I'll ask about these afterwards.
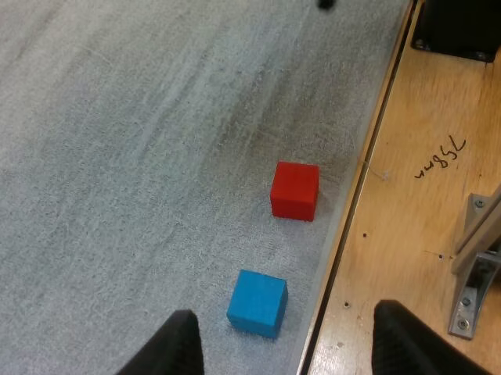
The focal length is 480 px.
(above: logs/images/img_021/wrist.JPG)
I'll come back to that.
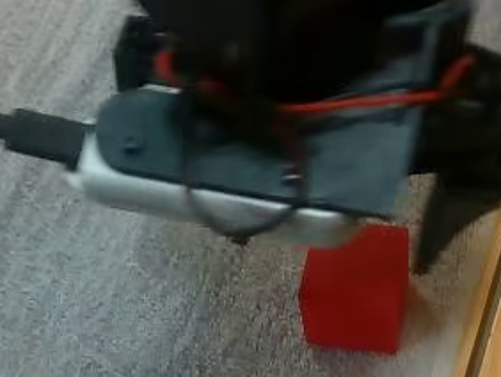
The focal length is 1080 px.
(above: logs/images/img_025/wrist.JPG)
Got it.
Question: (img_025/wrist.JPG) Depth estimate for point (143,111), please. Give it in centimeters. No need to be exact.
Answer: about 30 cm

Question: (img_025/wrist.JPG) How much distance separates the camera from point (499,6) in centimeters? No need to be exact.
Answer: about 55 cm

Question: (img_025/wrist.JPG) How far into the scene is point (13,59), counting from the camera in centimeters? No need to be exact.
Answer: about 57 cm

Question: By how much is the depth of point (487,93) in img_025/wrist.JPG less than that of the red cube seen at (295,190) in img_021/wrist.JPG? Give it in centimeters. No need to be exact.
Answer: 7 cm

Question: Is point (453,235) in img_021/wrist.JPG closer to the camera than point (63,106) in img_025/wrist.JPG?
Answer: yes

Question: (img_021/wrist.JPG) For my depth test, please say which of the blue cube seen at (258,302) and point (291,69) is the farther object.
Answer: point (291,69)

